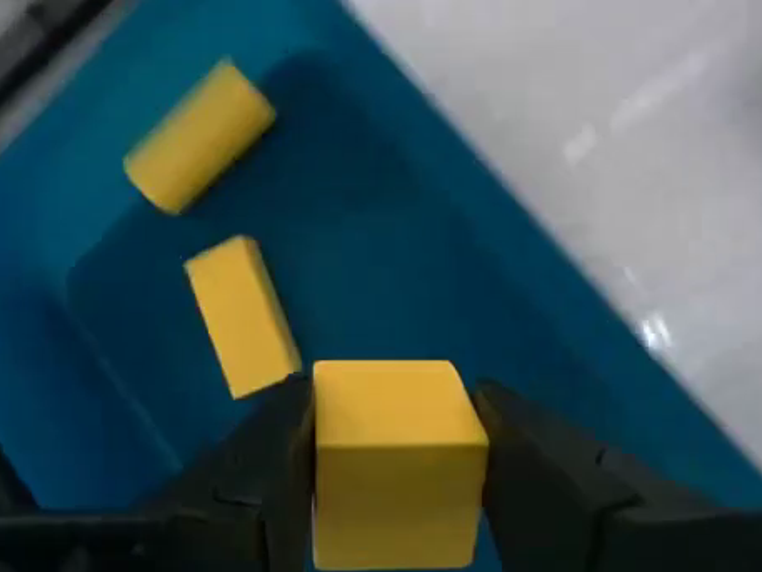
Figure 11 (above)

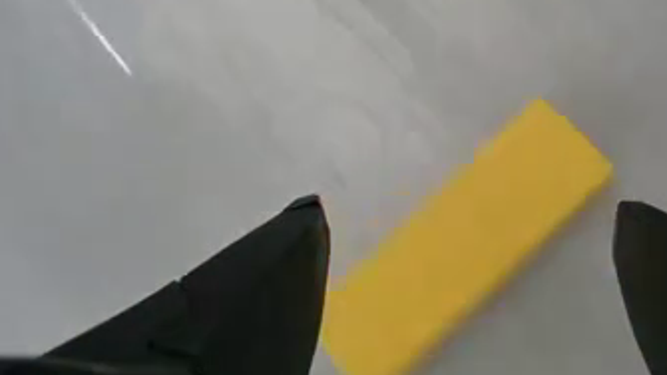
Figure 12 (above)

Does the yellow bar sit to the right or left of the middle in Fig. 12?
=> Right.
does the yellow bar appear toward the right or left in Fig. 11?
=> Left.
